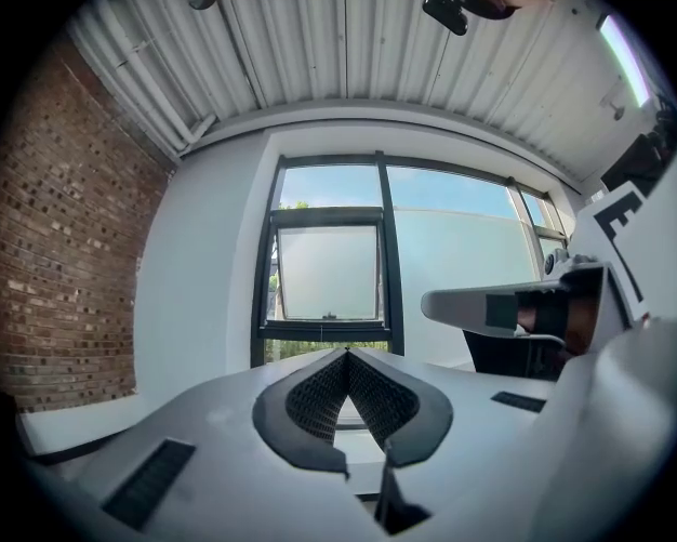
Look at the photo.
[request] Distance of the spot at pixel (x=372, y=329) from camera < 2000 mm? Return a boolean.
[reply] True
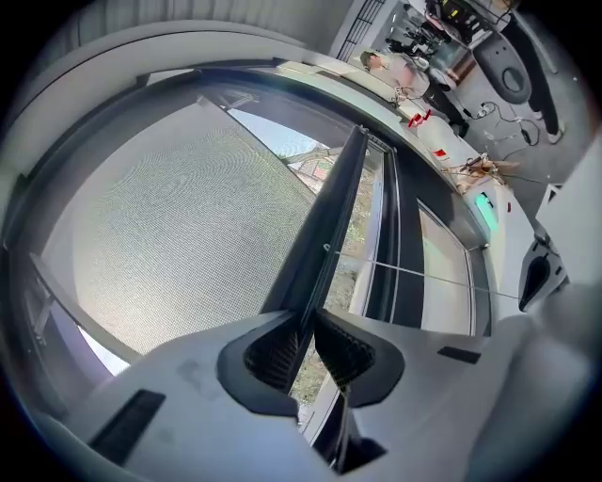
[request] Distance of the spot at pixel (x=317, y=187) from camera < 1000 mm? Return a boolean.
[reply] True
